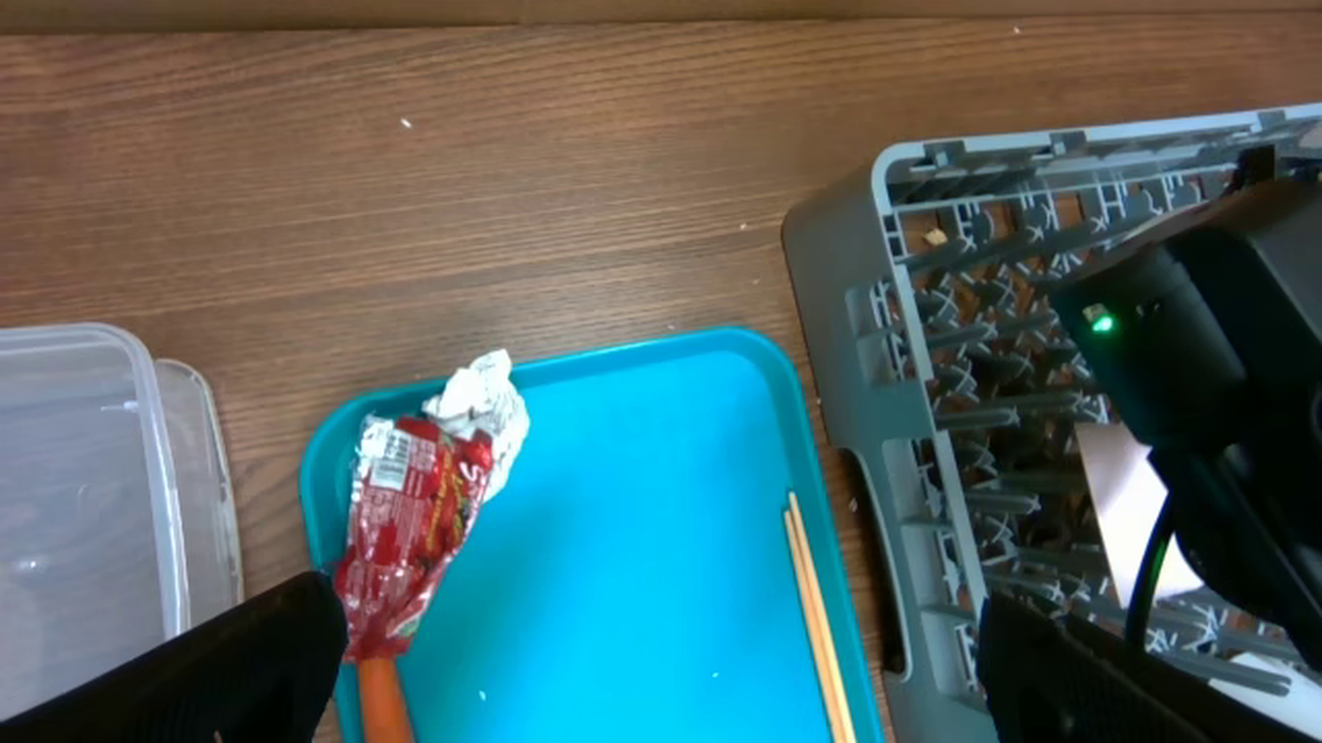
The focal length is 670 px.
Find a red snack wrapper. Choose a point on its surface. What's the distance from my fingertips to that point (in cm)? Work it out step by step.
Where the fingertips would meet: at (657, 610), depth ≈ 9.5 cm
Red snack wrapper: at (424, 471), depth ≈ 35.8 cm
Forward = object depth - fingertip depth = 35.8 - 9.5 = 26.3 cm
Right of the fingertips ≈ -12.7 cm
Down from the fingertips ≈ 1.9 cm
Distance = √(forward² + right² + down²) = √(26.3² + (-12.7)² + 1.9²) = 29.3 cm
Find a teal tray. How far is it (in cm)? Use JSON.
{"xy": [612, 632], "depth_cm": 40.5}
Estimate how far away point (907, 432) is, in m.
0.393
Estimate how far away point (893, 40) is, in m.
0.533
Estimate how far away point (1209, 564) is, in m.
0.214
